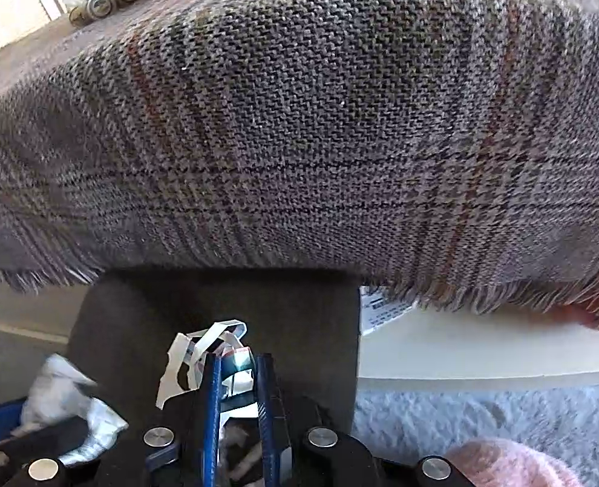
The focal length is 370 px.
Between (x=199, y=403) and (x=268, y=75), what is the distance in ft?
0.322

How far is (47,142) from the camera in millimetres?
136

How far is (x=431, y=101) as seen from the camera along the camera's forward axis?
0.362 feet

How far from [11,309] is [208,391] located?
0.569 m

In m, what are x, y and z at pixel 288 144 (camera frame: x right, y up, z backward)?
(-0.003, 0.036, -0.132)

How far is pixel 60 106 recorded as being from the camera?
0.397 ft

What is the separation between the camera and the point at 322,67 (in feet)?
0.350

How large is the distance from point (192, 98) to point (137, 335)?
15.7 cm

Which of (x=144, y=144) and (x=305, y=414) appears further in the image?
(x=144, y=144)

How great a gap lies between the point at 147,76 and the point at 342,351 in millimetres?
155

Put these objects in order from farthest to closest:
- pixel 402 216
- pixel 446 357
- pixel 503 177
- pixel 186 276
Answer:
1. pixel 446 357
2. pixel 186 276
3. pixel 402 216
4. pixel 503 177

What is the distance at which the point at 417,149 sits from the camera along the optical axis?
0.417 feet

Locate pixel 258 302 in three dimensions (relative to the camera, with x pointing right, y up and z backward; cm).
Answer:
(-2.4, -3.4, -21.4)

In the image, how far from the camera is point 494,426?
335 mm

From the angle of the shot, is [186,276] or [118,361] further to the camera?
[186,276]

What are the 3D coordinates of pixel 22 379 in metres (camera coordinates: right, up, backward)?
(-0.425, -0.208, -0.434)

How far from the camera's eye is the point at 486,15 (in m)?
0.085

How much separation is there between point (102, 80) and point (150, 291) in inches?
5.98

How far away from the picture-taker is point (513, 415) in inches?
13.26

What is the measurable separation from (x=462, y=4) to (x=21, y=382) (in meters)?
0.652

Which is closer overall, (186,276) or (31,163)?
(31,163)

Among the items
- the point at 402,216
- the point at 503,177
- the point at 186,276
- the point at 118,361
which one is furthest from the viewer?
the point at 186,276

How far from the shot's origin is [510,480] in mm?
206
